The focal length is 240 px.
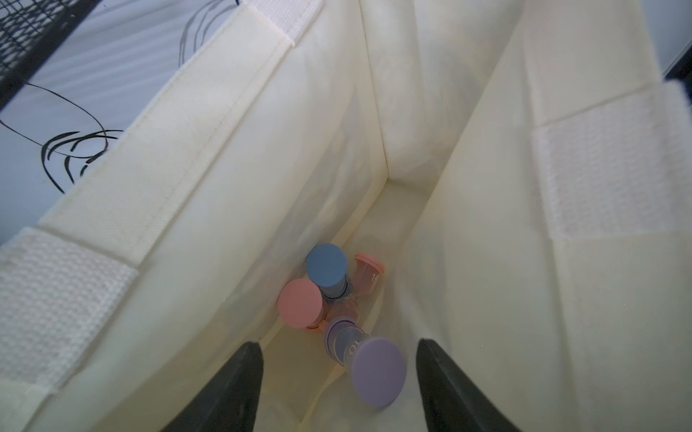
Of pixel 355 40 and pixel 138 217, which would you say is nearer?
pixel 138 217

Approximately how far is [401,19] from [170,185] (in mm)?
171

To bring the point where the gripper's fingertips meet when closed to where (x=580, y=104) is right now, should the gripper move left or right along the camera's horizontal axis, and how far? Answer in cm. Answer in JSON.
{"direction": "right", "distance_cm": 7.6}

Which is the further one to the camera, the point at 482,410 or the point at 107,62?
the point at 107,62

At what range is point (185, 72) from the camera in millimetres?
100

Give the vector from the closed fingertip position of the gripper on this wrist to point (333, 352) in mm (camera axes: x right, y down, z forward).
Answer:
(-7, 82, 155)

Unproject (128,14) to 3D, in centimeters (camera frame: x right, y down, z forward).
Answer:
(-20.3, -18.1, 23.3)

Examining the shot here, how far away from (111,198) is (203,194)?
3.1 centimetres

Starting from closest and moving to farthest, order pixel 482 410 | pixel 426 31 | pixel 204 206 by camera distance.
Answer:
pixel 482 410
pixel 204 206
pixel 426 31

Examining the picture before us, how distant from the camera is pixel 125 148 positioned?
87 mm

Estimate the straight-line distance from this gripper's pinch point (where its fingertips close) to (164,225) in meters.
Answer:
0.085

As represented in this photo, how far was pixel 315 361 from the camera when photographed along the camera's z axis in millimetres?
291

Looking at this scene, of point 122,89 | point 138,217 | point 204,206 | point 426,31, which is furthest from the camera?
point 122,89

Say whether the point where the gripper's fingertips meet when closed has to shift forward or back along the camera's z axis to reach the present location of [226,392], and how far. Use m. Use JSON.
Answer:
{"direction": "back", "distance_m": 0.025}

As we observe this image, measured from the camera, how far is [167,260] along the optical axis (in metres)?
0.105

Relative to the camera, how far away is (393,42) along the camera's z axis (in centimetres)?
17.9

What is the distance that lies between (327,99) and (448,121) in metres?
0.122

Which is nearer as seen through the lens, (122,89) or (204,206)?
(204,206)

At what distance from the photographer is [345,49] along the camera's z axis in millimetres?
161

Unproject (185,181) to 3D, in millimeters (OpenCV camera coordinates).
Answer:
(-63, -13, 100)

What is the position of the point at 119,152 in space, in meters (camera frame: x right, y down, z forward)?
(-0.078, -0.021, 0.086)

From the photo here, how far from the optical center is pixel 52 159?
1.214 feet

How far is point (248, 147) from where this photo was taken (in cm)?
12.4

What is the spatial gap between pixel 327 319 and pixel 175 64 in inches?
12.71

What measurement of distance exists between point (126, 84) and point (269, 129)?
283 millimetres

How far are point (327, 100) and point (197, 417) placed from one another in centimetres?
16.0

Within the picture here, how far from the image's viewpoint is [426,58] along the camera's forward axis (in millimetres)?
178
